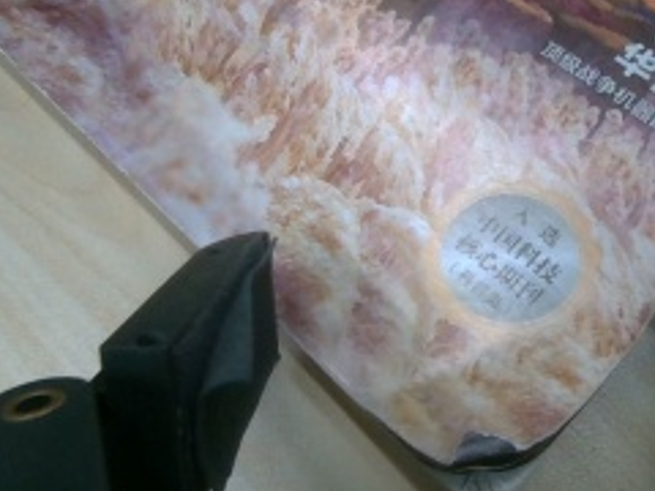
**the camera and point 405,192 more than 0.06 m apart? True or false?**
True.

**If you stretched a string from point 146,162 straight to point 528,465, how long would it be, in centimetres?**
About 9.6 cm.

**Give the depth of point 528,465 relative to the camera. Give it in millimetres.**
About 96 mm.

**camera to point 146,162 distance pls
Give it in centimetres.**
About 13.1 cm.

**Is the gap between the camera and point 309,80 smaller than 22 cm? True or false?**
True.

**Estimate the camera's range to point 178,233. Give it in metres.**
About 0.125 m.

